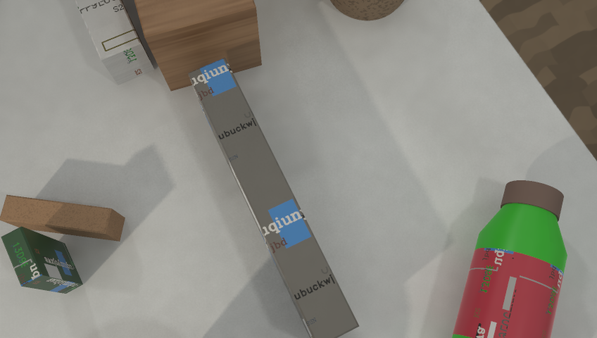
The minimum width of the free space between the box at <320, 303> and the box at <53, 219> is 7cm.
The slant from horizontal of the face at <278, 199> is 0°.
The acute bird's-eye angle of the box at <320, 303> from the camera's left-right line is 64°.
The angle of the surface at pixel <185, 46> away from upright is 0°.
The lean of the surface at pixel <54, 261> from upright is 0°.
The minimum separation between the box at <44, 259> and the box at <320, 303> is 10cm.
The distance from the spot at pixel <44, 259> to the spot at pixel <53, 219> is 3cm.
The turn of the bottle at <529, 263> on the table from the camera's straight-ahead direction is 16°.
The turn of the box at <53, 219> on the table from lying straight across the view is 7°.
